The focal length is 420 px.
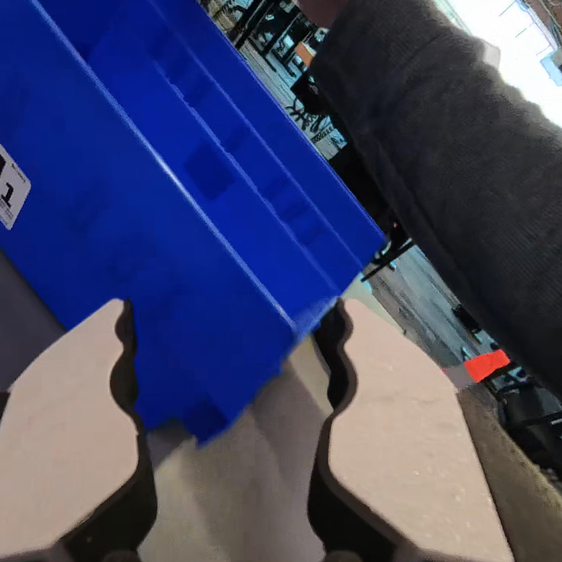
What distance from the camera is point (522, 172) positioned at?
0.314 m

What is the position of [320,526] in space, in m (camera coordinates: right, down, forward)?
(0.007, 0.044, 0.071)

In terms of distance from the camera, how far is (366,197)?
1855 mm

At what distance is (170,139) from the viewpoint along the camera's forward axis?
35.3 centimetres

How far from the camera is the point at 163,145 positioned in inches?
13.98

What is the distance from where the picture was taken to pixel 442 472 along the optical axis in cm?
7.2

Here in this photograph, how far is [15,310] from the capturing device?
17.7cm

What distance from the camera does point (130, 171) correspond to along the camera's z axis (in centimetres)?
14.5

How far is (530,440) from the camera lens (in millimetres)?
2286

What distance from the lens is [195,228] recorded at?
14.1cm

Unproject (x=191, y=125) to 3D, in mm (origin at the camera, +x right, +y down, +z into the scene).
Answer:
(-74, -120, 346)

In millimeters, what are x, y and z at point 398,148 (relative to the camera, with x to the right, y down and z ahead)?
(86, -97, 349)
